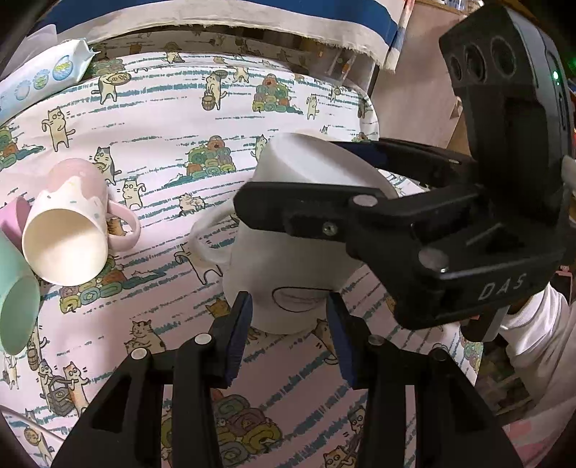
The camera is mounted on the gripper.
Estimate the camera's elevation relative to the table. It's 153 millimetres up.
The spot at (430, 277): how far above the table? It's 129 millimetres up.
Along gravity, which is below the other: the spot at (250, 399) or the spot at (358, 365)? It's the spot at (250, 399).
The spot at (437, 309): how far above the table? Its height is 123 millimetres.
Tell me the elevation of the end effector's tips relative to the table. The drop is 41 millimetres.
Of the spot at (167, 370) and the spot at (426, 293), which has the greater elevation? The spot at (426, 293) is higher.
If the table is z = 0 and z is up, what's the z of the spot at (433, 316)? It's 121 millimetres up.
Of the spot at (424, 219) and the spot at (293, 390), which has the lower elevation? It's the spot at (293, 390).
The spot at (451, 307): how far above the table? It's 124 millimetres up.
